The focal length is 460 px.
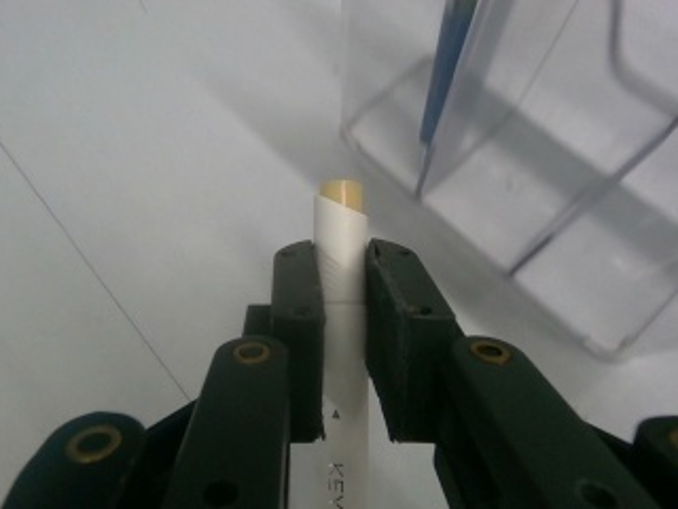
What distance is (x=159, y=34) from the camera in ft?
0.662

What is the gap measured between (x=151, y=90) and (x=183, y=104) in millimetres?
17

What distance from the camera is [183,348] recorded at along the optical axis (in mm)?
150

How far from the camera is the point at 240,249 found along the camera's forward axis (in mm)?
164

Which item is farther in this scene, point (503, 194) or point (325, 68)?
point (325, 68)

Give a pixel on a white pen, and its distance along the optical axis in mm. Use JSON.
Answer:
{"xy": [340, 249], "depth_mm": 98}

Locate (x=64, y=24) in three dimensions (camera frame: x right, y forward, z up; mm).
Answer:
(-128, 204, 108)

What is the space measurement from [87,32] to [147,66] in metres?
0.038

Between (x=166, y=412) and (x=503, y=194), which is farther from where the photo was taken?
(x=503, y=194)

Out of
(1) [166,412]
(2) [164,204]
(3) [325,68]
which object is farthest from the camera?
(3) [325,68]

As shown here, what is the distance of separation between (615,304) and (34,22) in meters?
0.269

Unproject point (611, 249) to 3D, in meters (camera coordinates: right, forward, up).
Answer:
(0.093, 0.166, 0.002)

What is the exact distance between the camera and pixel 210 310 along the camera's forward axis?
15.5cm

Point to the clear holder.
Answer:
(530,160)

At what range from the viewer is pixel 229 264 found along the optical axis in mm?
162

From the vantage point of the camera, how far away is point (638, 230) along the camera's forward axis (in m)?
0.169

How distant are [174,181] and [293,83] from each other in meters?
0.065

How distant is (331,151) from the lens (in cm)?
18.0

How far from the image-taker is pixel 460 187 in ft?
0.570
